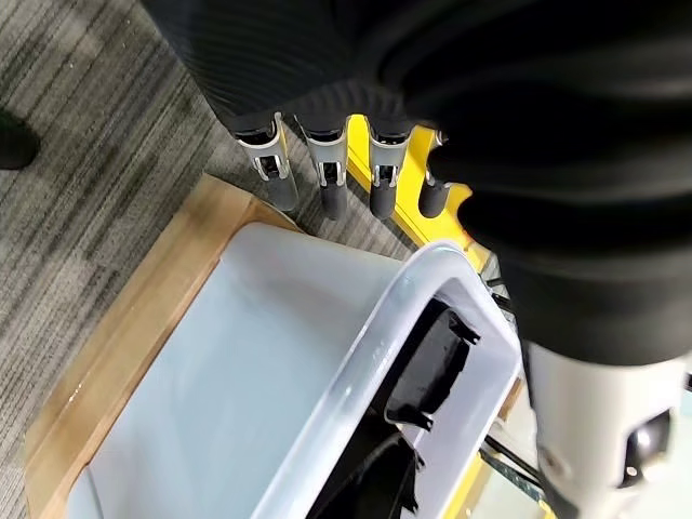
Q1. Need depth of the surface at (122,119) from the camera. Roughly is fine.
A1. 18 inches

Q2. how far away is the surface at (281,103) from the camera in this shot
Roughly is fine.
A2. 3 inches

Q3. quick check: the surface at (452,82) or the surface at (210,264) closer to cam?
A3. The surface at (452,82)

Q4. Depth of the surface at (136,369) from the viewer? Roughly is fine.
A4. 16 inches

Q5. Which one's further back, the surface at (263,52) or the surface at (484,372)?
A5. The surface at (484,372)

